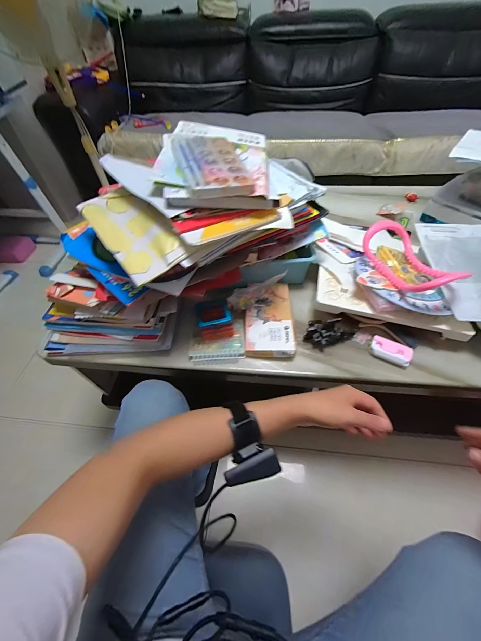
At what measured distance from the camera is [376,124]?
5.103 ft

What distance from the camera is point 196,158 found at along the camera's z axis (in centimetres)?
40.3

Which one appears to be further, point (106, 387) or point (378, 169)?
point (378, 169)

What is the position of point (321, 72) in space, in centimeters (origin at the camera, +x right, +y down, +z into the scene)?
(45.8, -139.7, 146.5)

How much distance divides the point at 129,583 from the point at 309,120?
214.6 centimetres

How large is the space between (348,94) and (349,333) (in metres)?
1.718

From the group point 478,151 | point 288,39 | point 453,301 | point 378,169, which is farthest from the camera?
point 288,39

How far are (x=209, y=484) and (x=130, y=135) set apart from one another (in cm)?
156.0

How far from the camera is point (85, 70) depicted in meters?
1.419

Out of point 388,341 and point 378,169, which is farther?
point 378,169

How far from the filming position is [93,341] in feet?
1.692

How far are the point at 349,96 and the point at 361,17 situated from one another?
36.6 centimetres

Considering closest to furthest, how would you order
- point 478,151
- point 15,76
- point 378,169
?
point 478,151 → point 15,76 → point 378,169

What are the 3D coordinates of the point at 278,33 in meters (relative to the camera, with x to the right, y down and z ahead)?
(0.215, -1.630, 1.478)

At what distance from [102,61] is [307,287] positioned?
1959mm

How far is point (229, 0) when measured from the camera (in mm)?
1454

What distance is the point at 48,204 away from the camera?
129.0cm

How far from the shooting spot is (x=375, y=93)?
1.486 metres

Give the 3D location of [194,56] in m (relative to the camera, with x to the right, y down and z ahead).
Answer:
(-0.265, -1.532, 1.511)

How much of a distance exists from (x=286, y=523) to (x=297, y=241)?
2.388 ft

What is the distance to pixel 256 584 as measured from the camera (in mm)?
461

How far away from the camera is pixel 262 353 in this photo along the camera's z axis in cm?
49.7

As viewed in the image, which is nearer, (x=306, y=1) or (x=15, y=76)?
(x=15, y=76)
